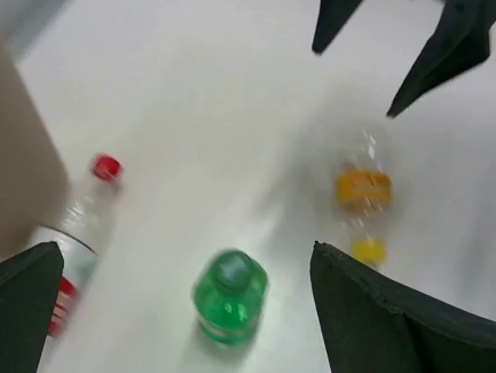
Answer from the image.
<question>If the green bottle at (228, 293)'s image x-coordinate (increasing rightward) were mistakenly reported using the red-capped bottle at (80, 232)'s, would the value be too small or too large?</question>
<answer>Too small</answer>
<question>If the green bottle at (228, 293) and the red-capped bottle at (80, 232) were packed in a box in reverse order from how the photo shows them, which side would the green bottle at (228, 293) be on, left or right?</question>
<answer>Left</answer>
